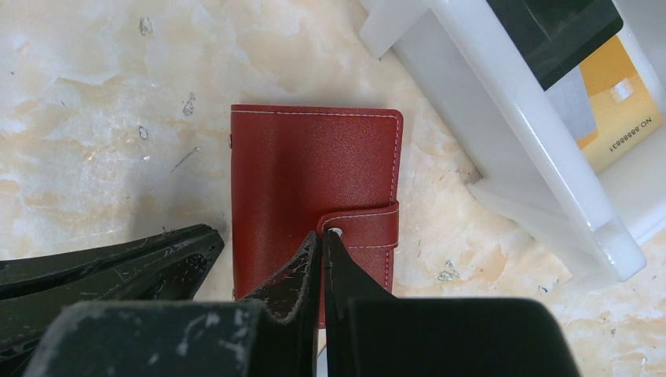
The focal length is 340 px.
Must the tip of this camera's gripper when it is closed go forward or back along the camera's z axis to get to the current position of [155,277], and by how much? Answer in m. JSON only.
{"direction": "back", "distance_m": 0.026}

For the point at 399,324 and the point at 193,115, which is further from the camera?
the point at 193,115

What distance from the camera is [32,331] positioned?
82 mm

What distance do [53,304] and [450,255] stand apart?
165 mm

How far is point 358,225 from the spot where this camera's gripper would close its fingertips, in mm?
16

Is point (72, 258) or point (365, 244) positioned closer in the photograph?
point (72, 258)

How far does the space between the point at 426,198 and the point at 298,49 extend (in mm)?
96

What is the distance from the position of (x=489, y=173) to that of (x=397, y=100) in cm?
5.5

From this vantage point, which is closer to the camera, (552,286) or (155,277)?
(155,277)

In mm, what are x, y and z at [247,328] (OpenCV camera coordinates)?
(-8, 13, 33)

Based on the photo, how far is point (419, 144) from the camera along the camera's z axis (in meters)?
0.169

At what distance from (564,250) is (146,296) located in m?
0.167

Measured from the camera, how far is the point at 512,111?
9.1 centimetres

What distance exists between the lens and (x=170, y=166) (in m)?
0.161

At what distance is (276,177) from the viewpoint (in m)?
0.149

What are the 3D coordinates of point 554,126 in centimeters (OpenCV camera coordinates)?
(6.0, -1.7, 9.1)

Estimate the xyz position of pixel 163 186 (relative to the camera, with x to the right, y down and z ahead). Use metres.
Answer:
(-0.082, -0.002, 0.163)

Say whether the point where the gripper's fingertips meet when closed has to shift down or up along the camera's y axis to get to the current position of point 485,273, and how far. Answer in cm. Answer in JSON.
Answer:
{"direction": "down", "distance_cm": 2.5}

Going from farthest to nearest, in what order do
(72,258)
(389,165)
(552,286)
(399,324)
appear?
(552,286)
(389,165)
(72,258)
(399,324)

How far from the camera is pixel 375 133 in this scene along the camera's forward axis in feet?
0.485

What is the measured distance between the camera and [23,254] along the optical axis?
0.534 ft

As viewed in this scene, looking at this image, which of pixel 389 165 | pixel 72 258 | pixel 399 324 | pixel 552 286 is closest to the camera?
pixel 399 324

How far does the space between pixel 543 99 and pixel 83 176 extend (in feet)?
0.617

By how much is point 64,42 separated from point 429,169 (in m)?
0.178

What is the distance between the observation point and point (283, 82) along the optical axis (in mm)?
159

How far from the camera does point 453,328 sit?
0.032 m

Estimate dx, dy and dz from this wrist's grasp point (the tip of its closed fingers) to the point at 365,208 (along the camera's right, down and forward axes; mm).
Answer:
(19, -12, 6)
